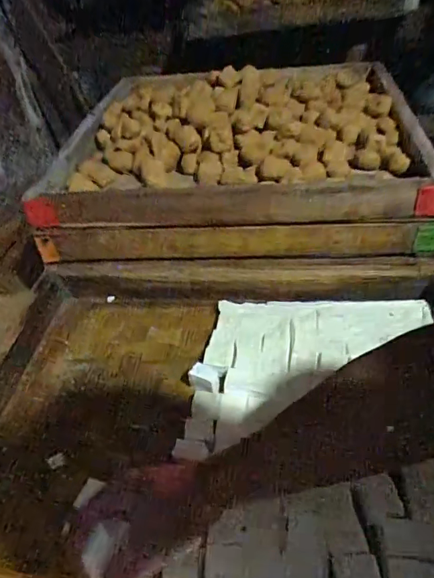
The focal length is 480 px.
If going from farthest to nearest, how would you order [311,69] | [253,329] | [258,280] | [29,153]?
1. [29,153]
2. [311,69]
3. [258,280]
4. [253,329]

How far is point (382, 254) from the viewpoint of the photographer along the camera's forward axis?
27.76 inches

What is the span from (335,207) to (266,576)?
461mm

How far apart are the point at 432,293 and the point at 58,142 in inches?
51.53

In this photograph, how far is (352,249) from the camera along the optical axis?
70.7 centimetres

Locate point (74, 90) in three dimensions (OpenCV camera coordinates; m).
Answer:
(-0.386, -0.541, 1.320)

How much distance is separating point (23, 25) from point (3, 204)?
1.439 feet

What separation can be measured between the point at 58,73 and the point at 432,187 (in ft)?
3.364

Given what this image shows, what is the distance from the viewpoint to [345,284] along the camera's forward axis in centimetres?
70.5

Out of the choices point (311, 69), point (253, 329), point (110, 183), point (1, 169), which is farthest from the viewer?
point (1, 169)

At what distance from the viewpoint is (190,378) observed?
58.8 cm

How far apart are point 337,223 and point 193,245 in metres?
0.214

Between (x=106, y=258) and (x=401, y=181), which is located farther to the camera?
(x=106, y=258)

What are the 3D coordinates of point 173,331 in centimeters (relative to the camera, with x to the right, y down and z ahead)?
(-6.2, 6.1, 68.9)

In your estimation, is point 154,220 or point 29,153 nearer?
point 154,220

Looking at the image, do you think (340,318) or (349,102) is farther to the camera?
(349,102)

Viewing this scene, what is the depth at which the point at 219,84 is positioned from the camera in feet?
3.175

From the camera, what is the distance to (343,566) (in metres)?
0.415

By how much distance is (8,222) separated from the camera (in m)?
1.217

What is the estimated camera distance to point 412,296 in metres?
0.700

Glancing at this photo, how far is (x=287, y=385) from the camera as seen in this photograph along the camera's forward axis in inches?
22.69

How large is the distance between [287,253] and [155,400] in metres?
0.294

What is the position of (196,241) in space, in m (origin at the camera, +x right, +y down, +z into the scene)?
(-0.030, -0.072, 0.730)
